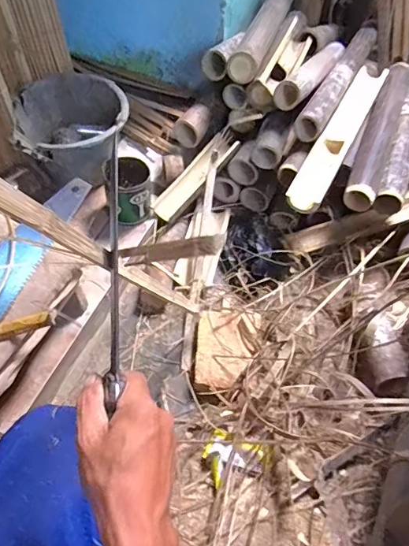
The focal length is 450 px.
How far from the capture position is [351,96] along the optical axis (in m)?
1.020

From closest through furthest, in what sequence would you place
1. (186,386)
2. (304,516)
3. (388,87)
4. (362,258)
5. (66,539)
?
(66,539), (304,516), (186,386), (362,258), (388,87)

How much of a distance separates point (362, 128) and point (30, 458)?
2.897 feet

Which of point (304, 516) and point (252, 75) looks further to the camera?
point (252, 75)

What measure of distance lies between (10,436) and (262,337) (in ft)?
1.492

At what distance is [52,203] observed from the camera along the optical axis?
82.0 centimetres

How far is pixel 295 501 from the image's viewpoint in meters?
0.724

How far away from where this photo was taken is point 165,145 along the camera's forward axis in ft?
3.709

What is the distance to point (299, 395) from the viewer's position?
816 millimetres

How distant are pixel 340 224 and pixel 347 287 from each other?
0.155m

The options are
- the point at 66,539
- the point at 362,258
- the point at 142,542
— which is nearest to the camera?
the point at 142,542

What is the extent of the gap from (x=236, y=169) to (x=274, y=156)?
0.316ft

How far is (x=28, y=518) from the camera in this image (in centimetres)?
47.5

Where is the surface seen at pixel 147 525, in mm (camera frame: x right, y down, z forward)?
(-40, 180, 314)

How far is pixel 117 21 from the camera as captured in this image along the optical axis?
1156mm

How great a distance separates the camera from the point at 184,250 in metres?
0.355

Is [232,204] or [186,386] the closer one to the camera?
[186,386]

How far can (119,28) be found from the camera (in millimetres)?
1162

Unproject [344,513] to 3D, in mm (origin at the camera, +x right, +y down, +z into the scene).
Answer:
(226, 387, 718)

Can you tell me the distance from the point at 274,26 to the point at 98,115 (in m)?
0.465

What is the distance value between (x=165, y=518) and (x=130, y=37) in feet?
3.833

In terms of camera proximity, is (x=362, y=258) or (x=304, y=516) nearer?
(x=304, y=516)

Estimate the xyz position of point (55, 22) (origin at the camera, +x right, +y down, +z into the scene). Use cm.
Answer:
(-35.7, -60.1, 107.3)
